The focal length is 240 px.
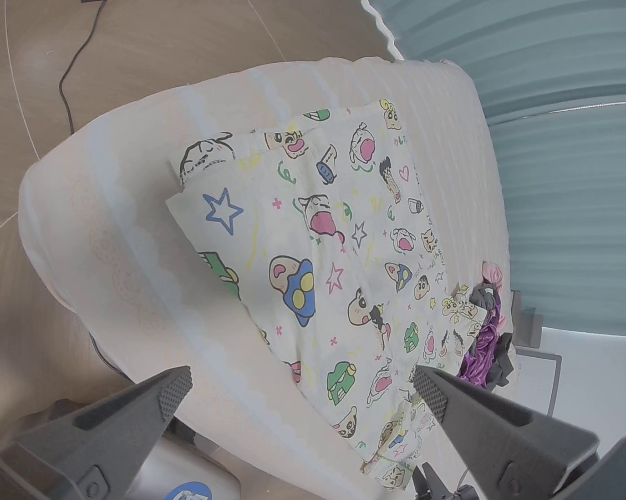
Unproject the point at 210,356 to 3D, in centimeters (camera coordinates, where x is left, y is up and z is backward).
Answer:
(7.2, -7.5, -14.7)

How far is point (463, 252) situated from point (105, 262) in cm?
63.0

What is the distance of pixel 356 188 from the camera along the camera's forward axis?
24.9 cm

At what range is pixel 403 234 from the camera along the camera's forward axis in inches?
12.57

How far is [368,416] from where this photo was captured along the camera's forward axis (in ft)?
0.842

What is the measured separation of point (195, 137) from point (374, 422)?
0.372 metres

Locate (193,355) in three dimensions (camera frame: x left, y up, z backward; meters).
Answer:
(0.081, -0.072, -0.141)

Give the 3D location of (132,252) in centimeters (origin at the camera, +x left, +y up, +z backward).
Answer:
(11.0, -0.1, -12.1)

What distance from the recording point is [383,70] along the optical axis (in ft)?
1.116

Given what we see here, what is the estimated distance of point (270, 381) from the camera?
173 mm

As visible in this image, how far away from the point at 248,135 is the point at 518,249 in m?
2.003

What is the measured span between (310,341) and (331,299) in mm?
40

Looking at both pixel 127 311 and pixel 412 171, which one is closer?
pixel 127 311

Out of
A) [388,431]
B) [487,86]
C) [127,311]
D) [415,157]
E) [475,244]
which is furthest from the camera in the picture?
[487,86]

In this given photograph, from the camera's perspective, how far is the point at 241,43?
60.3cm

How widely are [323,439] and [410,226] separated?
0.982 ft

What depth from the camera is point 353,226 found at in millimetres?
244

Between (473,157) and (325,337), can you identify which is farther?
(473,157)

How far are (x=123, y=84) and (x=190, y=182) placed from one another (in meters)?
0.589

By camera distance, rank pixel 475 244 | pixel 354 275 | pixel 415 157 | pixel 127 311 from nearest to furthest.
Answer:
pixel 127 311 < pixel 354 275 < pixel 415 157 < pixel 475 244

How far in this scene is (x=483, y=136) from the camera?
0.813m

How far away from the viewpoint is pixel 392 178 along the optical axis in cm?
30.1

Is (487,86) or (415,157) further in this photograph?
(487,86)
